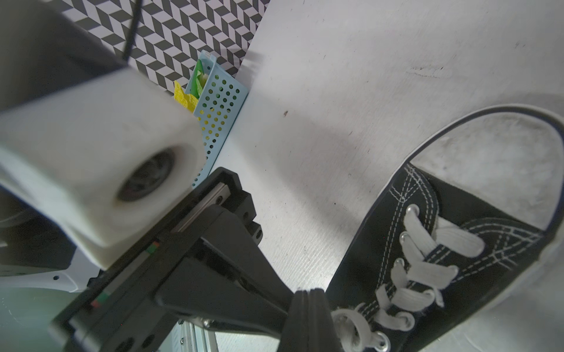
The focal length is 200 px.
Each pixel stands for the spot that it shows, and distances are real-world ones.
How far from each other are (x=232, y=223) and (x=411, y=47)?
220mm

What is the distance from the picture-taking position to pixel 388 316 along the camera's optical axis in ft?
0.35

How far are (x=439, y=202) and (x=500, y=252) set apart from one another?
3.2cm

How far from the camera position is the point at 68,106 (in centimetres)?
4.4

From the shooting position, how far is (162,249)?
0.302ft

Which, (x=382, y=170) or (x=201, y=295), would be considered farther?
(x=382, y=170)

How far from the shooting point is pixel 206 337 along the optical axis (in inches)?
11.72

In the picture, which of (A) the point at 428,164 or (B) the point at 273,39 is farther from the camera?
(B) the point at 273,39

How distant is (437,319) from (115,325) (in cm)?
15.2

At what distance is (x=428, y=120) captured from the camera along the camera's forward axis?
16.1 cm

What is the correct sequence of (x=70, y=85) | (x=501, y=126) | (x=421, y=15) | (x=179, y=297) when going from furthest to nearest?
(x=421, y=15), (x=501, y=126), (x=179, y=297), (x=70, y=85)

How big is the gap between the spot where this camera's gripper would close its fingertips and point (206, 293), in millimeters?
43

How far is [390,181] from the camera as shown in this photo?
14.6 cm

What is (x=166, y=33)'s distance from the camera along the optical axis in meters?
0.48

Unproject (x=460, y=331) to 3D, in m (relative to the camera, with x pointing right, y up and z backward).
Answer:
(0.102, -0.084, -0.118)

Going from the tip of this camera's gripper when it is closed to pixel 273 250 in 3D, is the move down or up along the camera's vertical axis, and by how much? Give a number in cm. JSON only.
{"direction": "down", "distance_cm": 3.0}

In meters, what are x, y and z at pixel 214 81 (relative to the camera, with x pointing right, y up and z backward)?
(-0.144, 0.180, -0.378)

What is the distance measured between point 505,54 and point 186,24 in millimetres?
605

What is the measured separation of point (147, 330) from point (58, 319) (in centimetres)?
3.1

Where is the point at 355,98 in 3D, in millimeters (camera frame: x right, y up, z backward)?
(73, 86, -220)

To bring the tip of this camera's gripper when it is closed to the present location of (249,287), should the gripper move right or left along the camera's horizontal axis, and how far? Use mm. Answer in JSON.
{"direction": "left", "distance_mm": 26}

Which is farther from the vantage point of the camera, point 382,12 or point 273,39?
point 273,39

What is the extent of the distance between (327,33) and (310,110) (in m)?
0.12

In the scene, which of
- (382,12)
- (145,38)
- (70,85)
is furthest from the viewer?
(145,38)

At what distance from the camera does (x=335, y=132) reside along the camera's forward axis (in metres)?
0.23

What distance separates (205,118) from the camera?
15.74 inches

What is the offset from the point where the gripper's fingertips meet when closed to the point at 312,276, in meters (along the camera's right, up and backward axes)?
(0.018, -0.039, -0.105)
